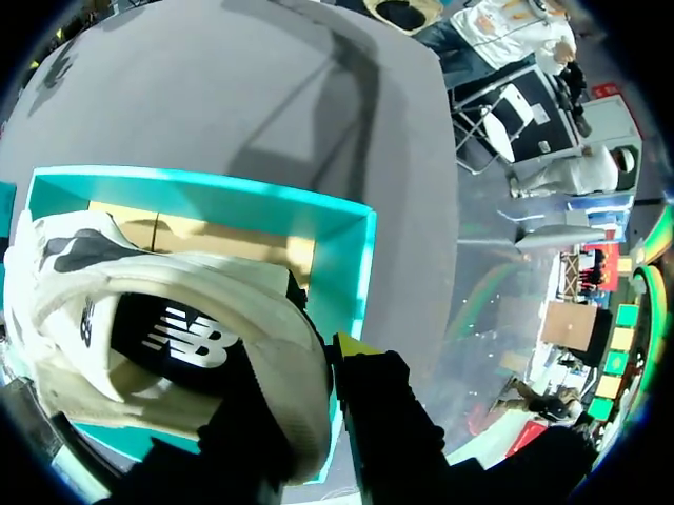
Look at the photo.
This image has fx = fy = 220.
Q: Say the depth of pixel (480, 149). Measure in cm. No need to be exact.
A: Roughly 164 centimetres from the viewpoint.
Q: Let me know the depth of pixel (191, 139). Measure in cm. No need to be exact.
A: Estimated at 24 centimetres.
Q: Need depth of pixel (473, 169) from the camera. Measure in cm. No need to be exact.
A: About 152 centimetres from the camera.
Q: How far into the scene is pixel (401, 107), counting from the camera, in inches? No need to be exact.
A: Depth: 14 inches.
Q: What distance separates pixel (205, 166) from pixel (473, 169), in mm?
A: It comes to 1969 millimetres.
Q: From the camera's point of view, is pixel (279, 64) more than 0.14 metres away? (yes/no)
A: yes
